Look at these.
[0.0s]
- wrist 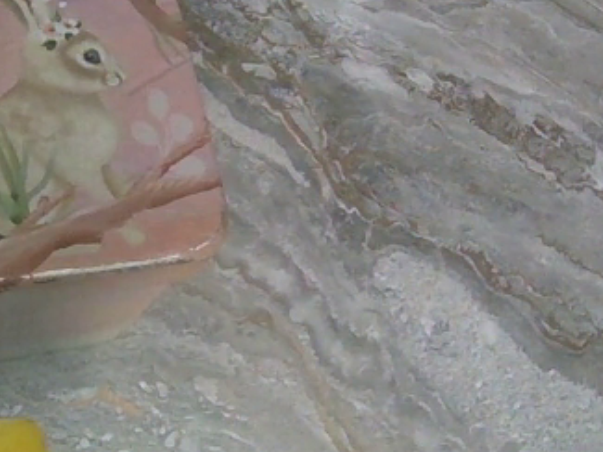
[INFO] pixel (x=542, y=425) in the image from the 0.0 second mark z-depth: 323 mm
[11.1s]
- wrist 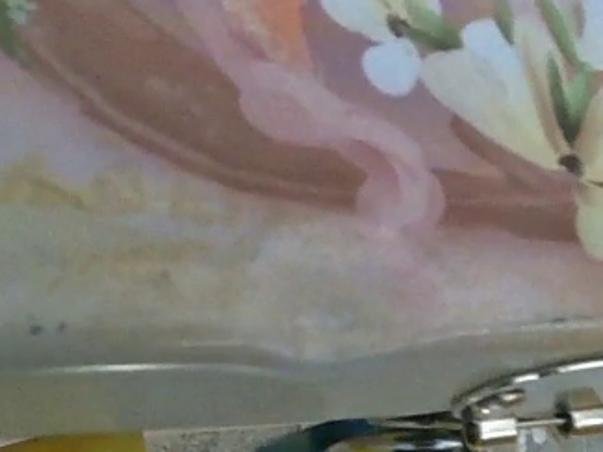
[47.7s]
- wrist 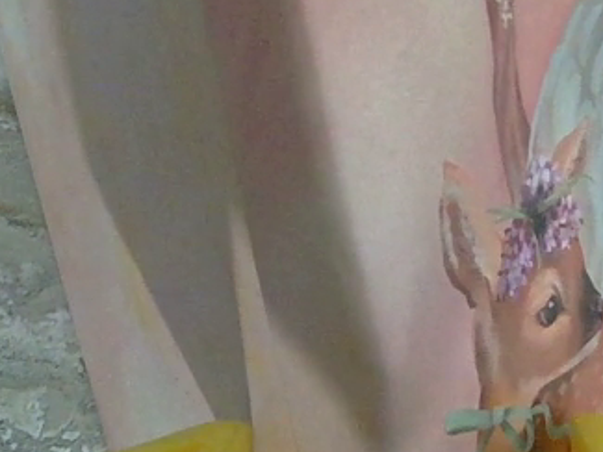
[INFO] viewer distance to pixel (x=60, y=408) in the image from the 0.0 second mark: 237 mm
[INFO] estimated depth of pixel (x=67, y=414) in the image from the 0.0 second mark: 238 mm
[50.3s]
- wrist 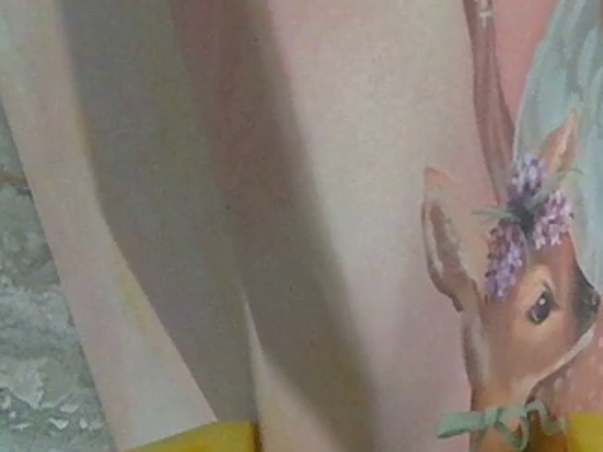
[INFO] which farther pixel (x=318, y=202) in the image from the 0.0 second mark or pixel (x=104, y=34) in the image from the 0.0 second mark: pixel (x=318, y=202) in the image from the 0.0 second mark
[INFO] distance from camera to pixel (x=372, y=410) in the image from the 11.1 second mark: 64 mm
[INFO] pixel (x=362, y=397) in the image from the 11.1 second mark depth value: 60 mm
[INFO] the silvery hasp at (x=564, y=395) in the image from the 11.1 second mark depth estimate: 65 mm
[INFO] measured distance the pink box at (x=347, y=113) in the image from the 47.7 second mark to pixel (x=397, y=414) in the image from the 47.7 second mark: 30 mm
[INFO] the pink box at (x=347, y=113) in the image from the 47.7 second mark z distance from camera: 64 mm
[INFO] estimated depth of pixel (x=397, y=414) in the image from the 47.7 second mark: 71 mm
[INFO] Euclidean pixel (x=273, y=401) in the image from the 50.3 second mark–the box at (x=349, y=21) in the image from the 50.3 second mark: 40 mm
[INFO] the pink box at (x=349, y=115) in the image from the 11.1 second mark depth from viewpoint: 56 mm
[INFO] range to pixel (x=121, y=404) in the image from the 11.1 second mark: 55 mm
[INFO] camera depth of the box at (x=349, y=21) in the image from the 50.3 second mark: 66 mm
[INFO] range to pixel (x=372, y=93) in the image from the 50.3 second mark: 68 mm
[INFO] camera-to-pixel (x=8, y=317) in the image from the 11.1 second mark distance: 46 mm
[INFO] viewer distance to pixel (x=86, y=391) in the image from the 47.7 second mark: 139 mm
